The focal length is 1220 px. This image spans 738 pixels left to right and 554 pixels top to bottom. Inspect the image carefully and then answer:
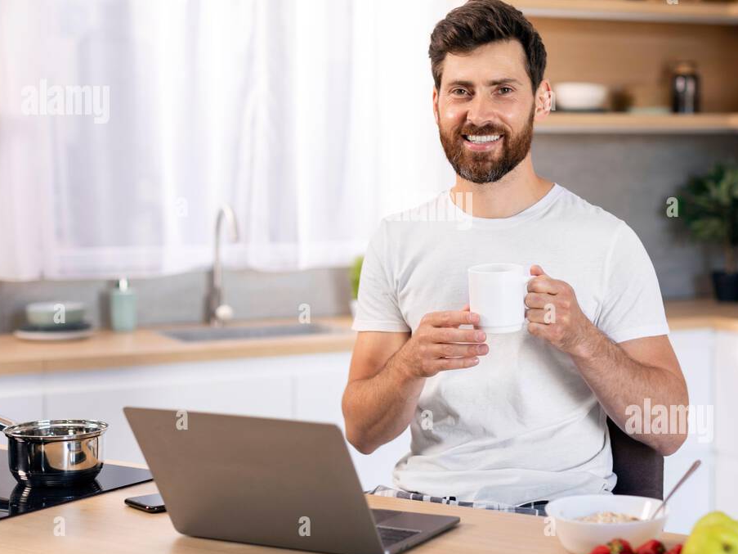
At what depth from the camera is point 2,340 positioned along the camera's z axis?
11.7 feet

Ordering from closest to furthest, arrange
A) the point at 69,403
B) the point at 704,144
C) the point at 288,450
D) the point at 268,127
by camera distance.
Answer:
1. the point at 288,450
2. the point at 69,403
3. the point at 268,127
4. the point at 704,144

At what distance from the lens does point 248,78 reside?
12.5ft

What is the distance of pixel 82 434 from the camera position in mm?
1924

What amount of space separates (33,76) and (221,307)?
892 mm

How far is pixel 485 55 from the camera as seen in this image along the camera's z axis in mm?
2252

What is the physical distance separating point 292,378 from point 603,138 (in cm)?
167

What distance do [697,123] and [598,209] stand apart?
2.05m

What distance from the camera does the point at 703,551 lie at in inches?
53.2

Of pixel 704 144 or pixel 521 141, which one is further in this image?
pixel 704 144

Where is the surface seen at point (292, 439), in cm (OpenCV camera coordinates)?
(-9, 19, 147)

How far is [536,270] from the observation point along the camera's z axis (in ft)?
6.24

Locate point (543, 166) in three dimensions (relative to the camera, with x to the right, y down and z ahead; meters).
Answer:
(0.63, -0.40, 4.38)

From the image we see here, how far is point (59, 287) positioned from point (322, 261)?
0.81 meters

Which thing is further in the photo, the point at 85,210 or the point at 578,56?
the point at 578,56

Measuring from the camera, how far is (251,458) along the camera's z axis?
4.96ft

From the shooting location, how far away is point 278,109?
383 cm

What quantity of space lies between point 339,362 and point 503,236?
4.33ft

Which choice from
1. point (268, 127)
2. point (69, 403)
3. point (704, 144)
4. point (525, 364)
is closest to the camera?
point (525, 364)

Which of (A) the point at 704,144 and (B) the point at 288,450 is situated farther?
(A) the point at 704,144

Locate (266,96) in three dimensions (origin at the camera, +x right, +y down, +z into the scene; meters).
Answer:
(-0.32, -0.56, 3.81)

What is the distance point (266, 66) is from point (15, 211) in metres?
0.87

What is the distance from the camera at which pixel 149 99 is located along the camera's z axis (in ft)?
12.2
